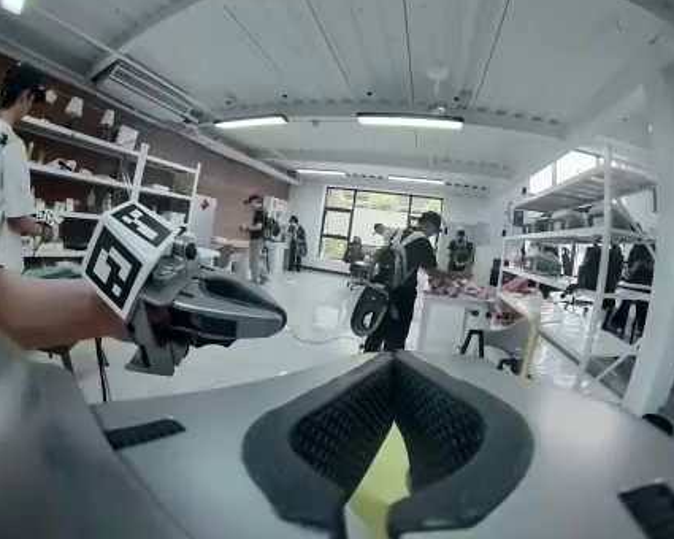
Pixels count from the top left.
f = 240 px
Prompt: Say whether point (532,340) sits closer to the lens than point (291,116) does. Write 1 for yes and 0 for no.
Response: 1

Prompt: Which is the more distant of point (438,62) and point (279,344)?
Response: point (279,344)

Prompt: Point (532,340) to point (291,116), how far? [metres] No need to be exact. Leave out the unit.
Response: 3.5

